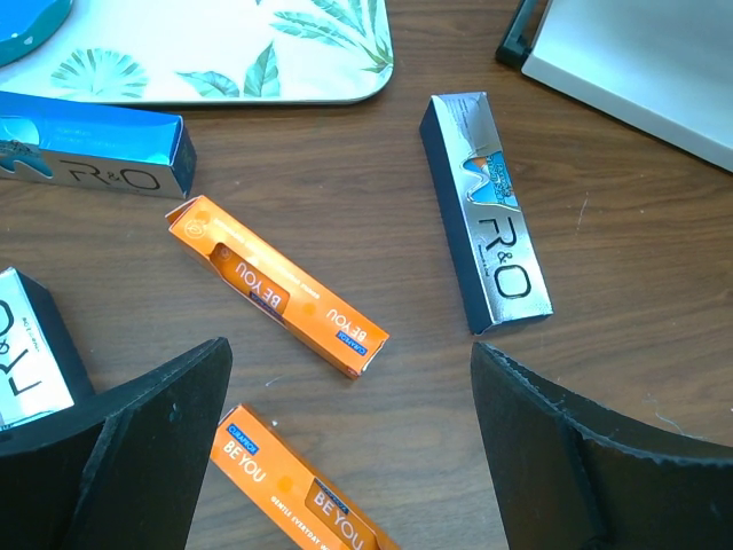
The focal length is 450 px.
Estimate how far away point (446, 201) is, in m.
0.35
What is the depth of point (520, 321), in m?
0.31
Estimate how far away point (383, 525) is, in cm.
28.7
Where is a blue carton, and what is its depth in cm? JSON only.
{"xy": [91, 154], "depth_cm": 28.9}
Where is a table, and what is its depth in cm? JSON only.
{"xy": [641, 288], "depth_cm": 36.8}
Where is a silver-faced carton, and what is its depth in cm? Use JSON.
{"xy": [487, 218], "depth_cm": 32.3}
